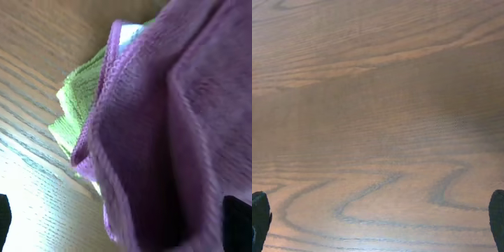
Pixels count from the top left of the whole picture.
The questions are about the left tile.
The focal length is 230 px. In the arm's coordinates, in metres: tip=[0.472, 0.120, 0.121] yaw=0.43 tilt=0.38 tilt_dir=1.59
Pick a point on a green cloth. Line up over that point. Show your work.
Green cloth: pixel (79, 111)
Going straight down, the gripper lands at: (90, 146)
Gap right in the picture: about -0.011 m
Gap up in the picture: about 0.036 m
Picture right, in the arm's axes = (cos(yaw), sin(yaw)) = (cos(0.43), sin(0.43)) = (0.909, 0.417)
Picture up, in the arm's axes = (-sin(yaw), cos(yaw)) = (-0.417, 0.909)
Move = gap right * picture right + gap up * picture up = -0.011 * (0.909, 0.417) + 0.036 * (-0.417, 0.909) = (-0.025, 0.028) m
Target = tip + move = (0.472, 0.120) + (-0.025, 0.028) = (0.447, 0.148) m
Distance to move = sqrt((-0.025)^2 + 0.028^2) = 0.038 m
Lined up to begin with (within 0.02 m)? 0.038 >= 0.02, so no
